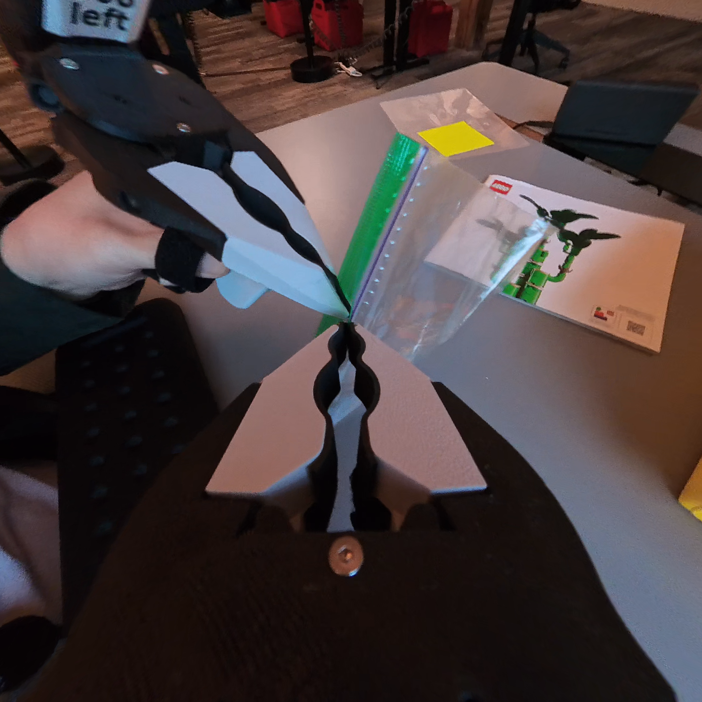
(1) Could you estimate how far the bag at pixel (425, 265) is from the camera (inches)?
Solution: I'd estimate 5.0in.
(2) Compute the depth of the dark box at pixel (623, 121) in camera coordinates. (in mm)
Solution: Roughly 370mm from the viewpoint.
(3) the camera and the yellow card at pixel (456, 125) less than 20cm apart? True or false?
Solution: False.
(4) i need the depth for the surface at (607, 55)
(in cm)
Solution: 245.6cm or so.
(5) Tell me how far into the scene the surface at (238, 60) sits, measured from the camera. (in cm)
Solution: 291.6cm, roughly.
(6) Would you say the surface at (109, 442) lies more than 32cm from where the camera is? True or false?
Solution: False.
